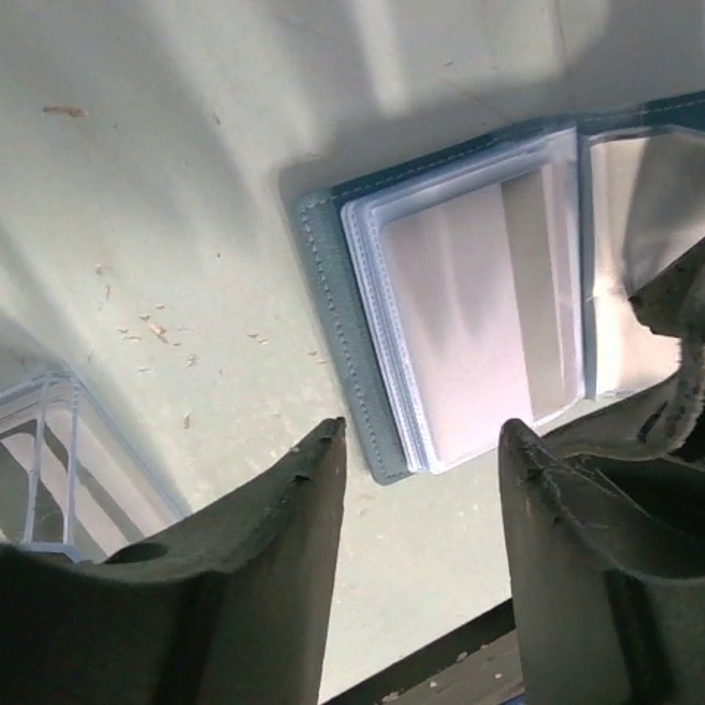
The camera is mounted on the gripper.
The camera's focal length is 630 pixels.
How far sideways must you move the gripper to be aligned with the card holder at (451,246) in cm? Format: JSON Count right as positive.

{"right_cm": 0.8}

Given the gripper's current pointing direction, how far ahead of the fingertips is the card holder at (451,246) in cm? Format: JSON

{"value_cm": 4.8}

